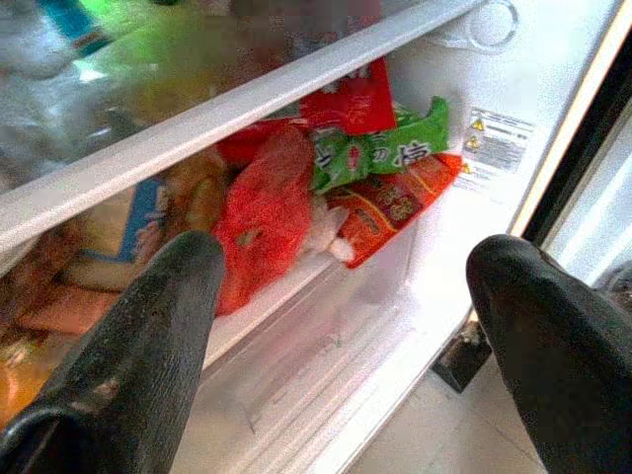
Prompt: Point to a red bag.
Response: (263,212)

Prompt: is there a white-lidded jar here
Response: no

